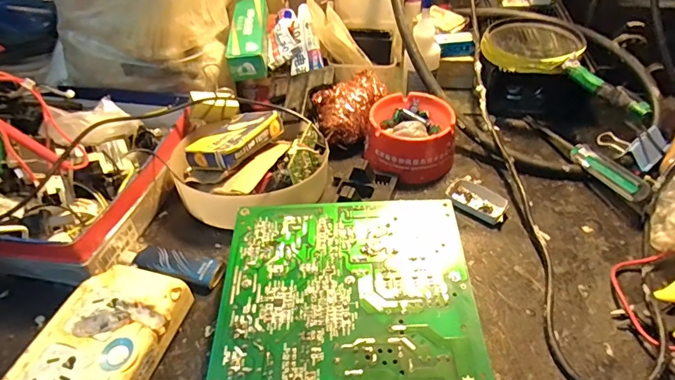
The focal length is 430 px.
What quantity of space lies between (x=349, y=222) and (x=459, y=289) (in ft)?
0.282

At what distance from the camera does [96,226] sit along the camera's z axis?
31.0 cm

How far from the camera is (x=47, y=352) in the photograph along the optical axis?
0.255 m

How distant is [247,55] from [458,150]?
0.758ft

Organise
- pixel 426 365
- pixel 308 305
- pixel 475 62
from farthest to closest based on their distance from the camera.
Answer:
pixel 475 62 → pixel 308 305 → pixel 426 365

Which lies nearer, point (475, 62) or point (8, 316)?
point (8, 316)

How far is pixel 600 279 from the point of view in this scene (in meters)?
0.316

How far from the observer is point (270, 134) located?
0.387 meters

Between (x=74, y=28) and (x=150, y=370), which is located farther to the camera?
(x=74, y=28)

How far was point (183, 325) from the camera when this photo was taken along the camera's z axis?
296mm

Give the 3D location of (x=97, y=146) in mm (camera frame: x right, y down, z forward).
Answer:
(-205, -37, 367)

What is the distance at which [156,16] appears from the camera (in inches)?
15.04

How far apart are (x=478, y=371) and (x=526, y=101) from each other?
1.106 ft

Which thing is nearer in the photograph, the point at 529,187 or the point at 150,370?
the point at 150,370

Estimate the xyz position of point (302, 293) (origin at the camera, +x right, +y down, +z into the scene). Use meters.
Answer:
(-0.022, 0.065, 0.270)

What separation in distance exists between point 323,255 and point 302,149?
114 mm

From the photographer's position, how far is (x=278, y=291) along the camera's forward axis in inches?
10.71

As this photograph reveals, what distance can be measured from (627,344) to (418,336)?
0.147 metres

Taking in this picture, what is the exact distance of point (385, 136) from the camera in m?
0.386

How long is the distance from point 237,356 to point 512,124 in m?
0.369

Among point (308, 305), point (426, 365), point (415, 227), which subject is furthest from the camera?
point (415, 227)

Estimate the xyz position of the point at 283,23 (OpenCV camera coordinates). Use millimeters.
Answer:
(-59, -179, 463)

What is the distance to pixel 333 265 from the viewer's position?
282 millimetres
